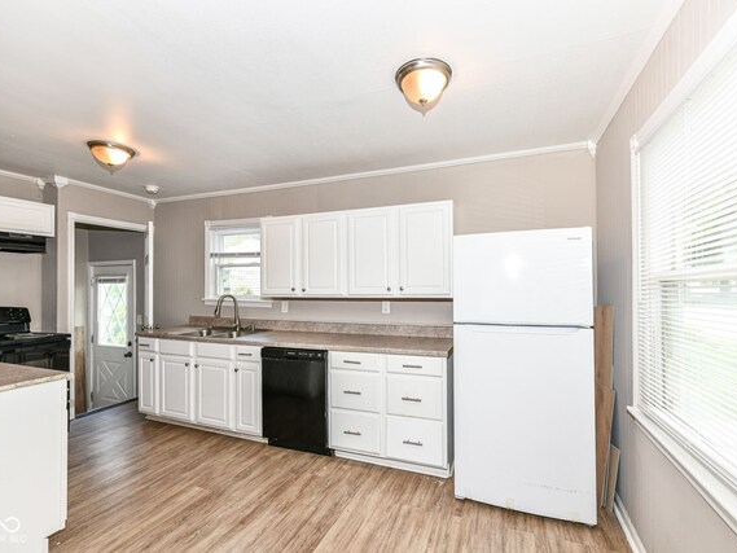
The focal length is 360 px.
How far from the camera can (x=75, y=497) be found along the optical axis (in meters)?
2.47

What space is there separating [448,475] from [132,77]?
3.18 metres

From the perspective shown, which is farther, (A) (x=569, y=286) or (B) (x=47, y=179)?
(B) (x=47, y=179)

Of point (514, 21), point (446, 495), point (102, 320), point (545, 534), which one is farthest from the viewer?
point (102, 320)

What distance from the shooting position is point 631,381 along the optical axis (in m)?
2.00

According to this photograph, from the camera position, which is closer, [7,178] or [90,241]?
[7,178]

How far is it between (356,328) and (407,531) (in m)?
1.82

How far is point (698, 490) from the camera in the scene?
1243 millimetres

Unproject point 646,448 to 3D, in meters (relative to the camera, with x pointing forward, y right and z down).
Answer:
(1.78, 1.39, 0.86)

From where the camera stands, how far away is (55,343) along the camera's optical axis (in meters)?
3.47

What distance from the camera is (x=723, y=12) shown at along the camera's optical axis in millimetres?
1150

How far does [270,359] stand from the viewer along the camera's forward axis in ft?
10.3

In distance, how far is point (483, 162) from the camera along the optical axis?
319 centimetres

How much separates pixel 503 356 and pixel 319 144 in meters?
2.11

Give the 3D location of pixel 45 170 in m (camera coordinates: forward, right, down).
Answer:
(3.60, -3.07, -1.02)

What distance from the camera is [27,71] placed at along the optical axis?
1.98 meters

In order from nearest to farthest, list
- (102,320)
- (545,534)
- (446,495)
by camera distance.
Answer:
(545,534) < (446,495) < (102,320)

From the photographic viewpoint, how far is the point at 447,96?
2.19 metres

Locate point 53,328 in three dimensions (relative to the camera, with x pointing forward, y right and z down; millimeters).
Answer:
(3782, -3156, 520)

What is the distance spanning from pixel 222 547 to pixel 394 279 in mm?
2098

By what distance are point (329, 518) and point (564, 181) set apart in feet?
9.78

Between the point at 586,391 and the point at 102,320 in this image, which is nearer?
the point at 586,391

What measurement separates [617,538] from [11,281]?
17.5 feet
